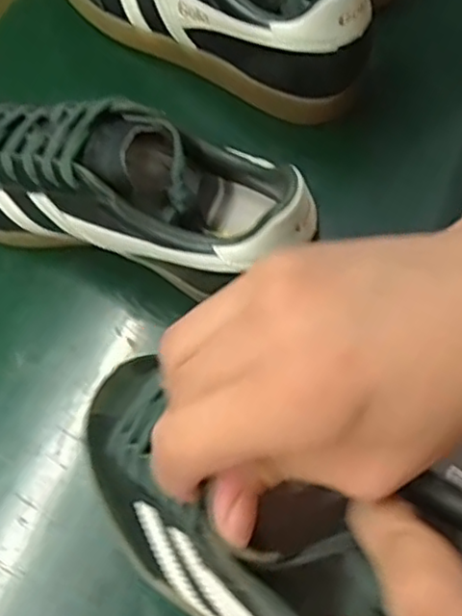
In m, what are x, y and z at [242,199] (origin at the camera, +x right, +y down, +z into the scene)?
(0.007, -0.066, 0.399)

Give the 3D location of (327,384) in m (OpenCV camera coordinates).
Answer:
(0.024, 0.019, 0.163)

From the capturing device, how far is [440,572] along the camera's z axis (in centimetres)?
16.2

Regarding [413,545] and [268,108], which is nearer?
[413,545]

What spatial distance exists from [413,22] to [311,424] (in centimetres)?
44.4

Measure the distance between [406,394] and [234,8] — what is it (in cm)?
31.8

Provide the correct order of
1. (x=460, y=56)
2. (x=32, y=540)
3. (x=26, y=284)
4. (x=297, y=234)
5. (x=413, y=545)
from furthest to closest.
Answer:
(x=460, y=56) → (x=26, y=284) → (x=32, y=540) → (x=297, y=234) → (x=413, y=545)

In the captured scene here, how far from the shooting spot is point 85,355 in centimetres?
39.7

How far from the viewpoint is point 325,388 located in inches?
6.42

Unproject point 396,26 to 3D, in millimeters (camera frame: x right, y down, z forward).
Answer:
(129, -220, 505)

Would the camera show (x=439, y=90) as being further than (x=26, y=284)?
Yes

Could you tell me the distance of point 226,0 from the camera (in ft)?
1.317

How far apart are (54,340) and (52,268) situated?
0.048 metres

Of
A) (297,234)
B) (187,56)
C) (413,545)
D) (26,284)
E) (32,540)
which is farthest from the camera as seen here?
(187,56)

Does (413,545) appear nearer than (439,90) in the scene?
Yes

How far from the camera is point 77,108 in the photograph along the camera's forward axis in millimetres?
362

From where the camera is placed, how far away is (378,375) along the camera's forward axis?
16.4 centimetres

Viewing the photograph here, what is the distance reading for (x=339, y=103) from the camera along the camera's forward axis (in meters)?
0.425

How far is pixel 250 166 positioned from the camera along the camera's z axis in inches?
14.07

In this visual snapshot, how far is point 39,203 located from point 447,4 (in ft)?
1.193

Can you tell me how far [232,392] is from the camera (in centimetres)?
16.8

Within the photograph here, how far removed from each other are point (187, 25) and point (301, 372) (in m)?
0.342

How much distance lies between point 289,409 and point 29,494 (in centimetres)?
25.6
